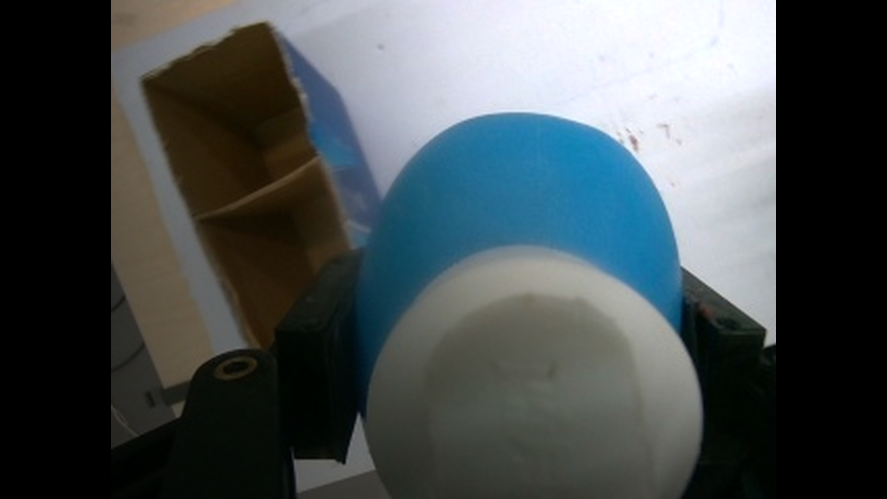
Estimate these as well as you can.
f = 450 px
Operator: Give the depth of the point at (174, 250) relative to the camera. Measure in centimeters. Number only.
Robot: 49.5
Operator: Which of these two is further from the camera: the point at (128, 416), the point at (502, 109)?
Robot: point at (128, 416)
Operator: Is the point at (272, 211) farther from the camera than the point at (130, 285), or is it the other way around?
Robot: point at (130, 285)
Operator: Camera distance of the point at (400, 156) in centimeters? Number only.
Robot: 45.9
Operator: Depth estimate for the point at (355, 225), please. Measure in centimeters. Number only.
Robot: 32.1
